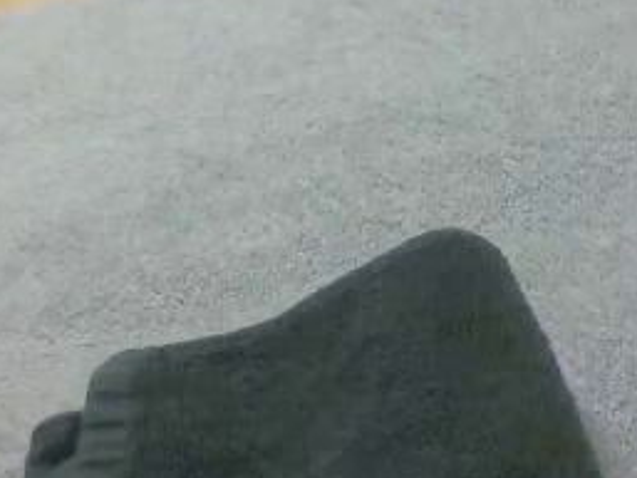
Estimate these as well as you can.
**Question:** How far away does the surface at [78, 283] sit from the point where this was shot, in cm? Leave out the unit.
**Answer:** 52.5

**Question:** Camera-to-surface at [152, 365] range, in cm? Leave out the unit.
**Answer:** 41.3

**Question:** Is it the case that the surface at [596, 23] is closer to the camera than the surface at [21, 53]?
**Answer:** yes

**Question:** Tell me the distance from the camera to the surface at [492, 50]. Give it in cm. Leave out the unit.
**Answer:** 56.8

